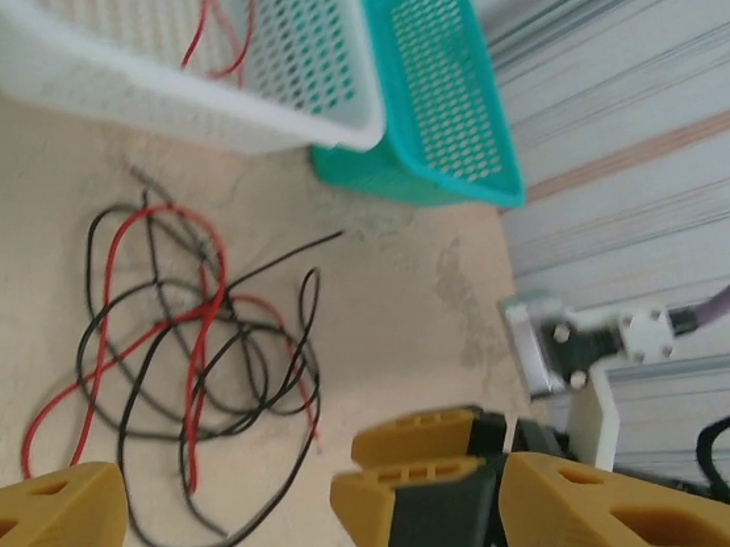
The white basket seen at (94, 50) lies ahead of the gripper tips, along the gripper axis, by 0.163 metres.
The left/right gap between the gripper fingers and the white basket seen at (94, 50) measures 0.089 metres left.
